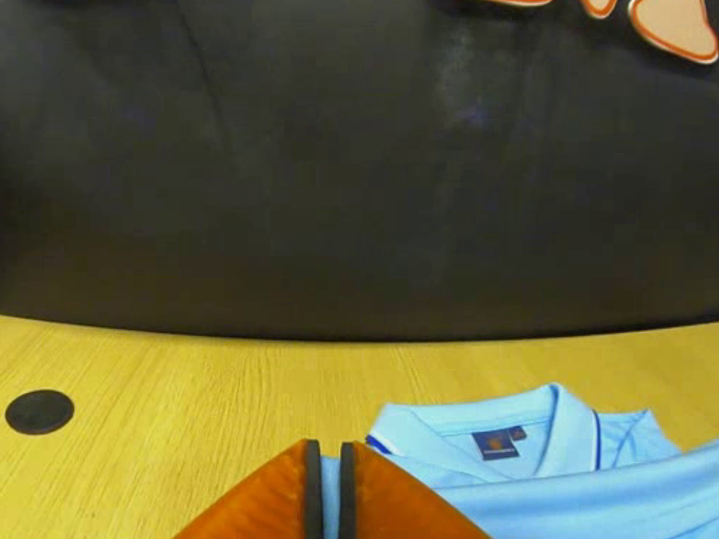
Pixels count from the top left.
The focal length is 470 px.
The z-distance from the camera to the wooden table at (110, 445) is 23.1 centimeters.
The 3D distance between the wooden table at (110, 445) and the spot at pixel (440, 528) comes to 22.6 centimeters.
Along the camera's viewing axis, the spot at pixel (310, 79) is 28.4 centimeters out.
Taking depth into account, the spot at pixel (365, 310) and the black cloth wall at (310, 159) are 14.4 centimeters apart.
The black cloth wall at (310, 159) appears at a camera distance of 30.8 centimeters.
